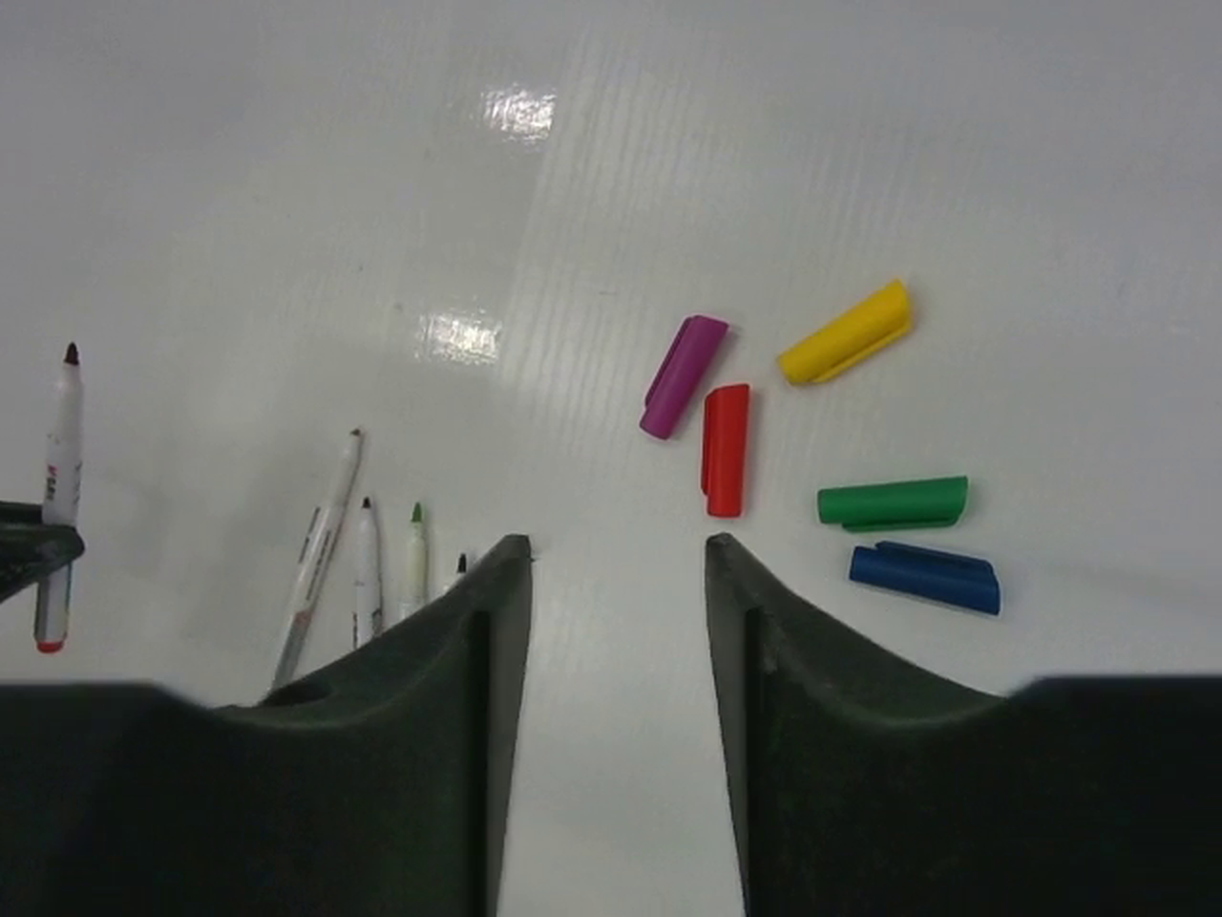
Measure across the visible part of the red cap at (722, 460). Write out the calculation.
Real span ≈ 4.2 cm
Endpoints: (718, 518), (729, 385)
Span in pixels = √((729 − 718)² + (518 − 385)²) = 133 px
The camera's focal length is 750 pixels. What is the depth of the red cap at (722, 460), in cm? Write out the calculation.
Distance = focal length × real span ÷ span in pixels = 750 × 4.2 ÷ 133 = 23.7 cm
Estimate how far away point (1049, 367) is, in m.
0.210
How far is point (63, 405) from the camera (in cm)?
24.2
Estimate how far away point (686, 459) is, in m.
0.246
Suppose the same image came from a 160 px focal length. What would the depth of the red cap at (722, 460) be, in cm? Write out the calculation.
Distance = focal length × real span ÷ span in pixels = 160 × 4.2 ÷ 133 = 5.1 cm
